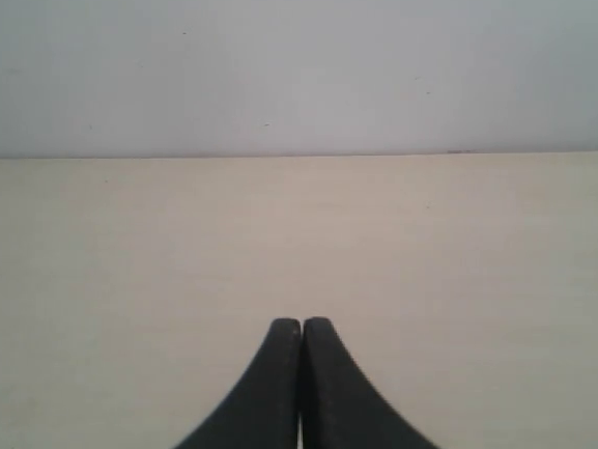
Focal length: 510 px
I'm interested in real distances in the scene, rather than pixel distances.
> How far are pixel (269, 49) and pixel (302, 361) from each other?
58.5 cm.
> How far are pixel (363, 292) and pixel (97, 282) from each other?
24.6 cm.
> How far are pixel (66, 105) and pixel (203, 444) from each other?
73.0 cm.
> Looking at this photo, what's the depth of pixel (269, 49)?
62.8 cm.
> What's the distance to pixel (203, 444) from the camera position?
7.0 cm.
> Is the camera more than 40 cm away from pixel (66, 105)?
Yes.
